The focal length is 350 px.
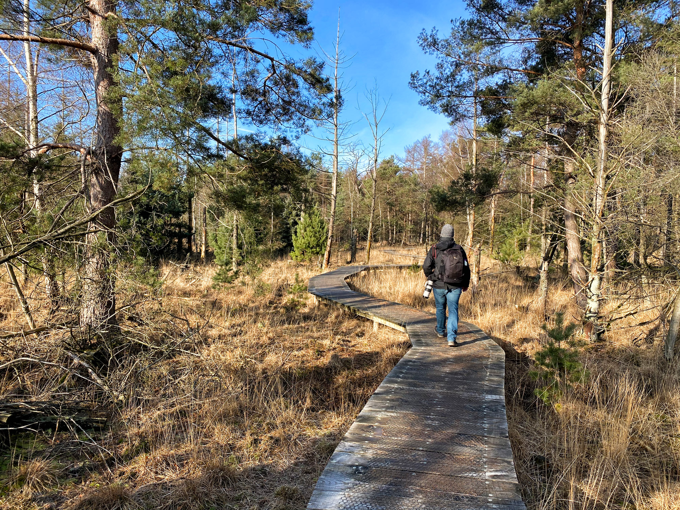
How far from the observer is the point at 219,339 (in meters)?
7.02

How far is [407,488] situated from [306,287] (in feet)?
28.3

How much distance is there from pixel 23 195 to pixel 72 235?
91.8 inches

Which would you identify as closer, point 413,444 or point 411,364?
point 413,444

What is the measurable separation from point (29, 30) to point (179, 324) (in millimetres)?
5230

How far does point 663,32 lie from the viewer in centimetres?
725

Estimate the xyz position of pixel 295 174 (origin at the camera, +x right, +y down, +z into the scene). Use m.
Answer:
(-0.87, -1.58, 6.86)

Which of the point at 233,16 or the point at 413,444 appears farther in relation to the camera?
the point at 233,16

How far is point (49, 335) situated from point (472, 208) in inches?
400

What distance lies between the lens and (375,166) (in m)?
18.9

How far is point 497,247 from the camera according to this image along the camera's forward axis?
48.6 feet

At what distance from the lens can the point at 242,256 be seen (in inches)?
347

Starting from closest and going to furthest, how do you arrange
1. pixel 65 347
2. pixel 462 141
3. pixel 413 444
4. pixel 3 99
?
1. pixel 413 444
2. pixel 65 347
3. pixel 3 99
4. pixel 462 141

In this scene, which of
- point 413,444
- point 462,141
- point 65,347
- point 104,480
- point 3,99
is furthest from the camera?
point 462,141

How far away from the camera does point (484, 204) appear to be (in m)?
11.6

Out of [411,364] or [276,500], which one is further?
[411,364]

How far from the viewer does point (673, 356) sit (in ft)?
16.6

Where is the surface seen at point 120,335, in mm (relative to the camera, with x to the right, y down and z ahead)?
(-2897, 1058, 4617)

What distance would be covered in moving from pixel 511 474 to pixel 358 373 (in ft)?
13.0

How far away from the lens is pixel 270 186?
6.64 m

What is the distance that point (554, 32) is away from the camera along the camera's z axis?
8.40 m

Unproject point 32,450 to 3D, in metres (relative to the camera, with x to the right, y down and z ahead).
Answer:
(-3.15, 2.00, 3.58)

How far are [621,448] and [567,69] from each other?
25.1 ft
